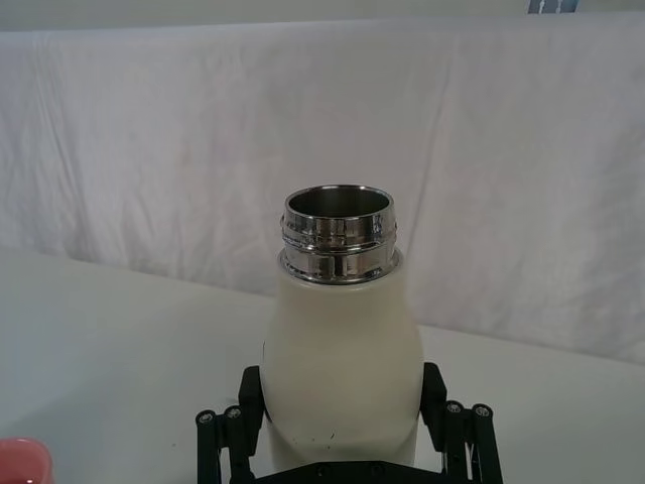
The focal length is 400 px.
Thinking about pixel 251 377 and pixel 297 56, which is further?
pixel 297 56

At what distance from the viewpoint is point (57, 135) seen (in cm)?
59.2

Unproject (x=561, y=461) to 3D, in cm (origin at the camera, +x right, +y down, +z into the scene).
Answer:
(17.5, 15.8, 29.2)

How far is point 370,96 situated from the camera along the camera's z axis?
0.426 metres

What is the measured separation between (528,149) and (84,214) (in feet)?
2.123

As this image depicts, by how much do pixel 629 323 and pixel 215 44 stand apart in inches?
22.31

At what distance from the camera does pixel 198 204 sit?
559 millimetres

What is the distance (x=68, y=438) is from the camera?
314mm

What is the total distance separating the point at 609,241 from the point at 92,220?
0.714 m

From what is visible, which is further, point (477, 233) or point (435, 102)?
point (477, 233)

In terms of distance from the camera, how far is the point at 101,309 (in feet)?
1.560

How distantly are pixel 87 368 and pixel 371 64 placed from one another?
1.377 feet

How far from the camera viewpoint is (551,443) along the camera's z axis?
306 mm

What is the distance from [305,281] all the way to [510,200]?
1.167 feet

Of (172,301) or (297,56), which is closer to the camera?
(297,56)

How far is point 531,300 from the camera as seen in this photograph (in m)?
0.458

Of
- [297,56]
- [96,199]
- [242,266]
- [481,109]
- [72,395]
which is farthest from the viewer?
[96,199]

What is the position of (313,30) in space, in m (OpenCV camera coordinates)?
(-0.013, -0.234, 0.425)

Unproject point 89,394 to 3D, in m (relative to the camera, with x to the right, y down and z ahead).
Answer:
(-0.214, 0.132, 0.355)

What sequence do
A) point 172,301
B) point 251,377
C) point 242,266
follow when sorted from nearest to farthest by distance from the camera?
point 251,377 < point 172,301 < point 242,266

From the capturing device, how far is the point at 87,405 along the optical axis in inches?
13.51

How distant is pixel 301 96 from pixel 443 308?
307 millimetres

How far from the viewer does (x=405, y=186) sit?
1.479 ft
